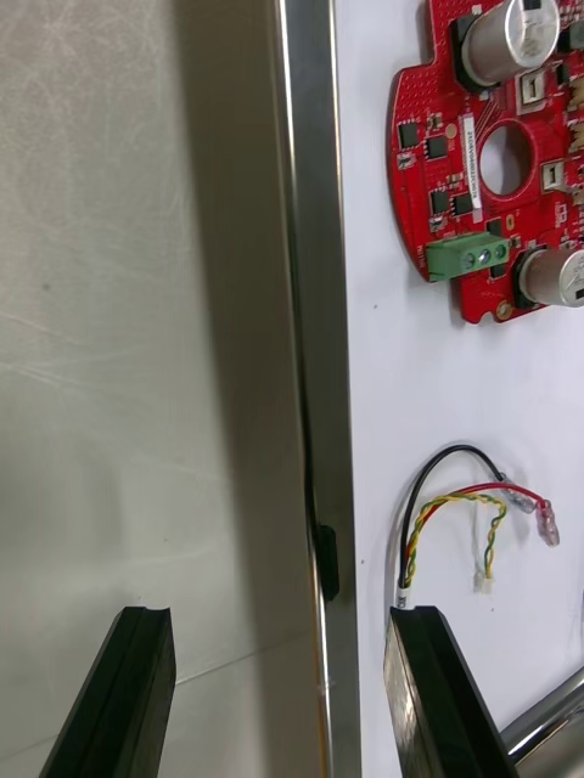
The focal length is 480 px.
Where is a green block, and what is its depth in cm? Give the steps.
Pixel: (462, 255)
Edges: (427, 263), (509, 244)
Size in pixels = √((509 − 427)² + (263 − 244)²) = 84 px
Actual size ≈ 2.5 cm
Distance = focal length × actual size / size in pixels = 480 × 2.5 / 84 = 14.3 cm
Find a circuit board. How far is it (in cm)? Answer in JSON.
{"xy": [431, 172], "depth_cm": 13.3}
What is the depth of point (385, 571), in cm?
16.4
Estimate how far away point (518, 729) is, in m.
0.237
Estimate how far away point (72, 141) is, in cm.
9.1
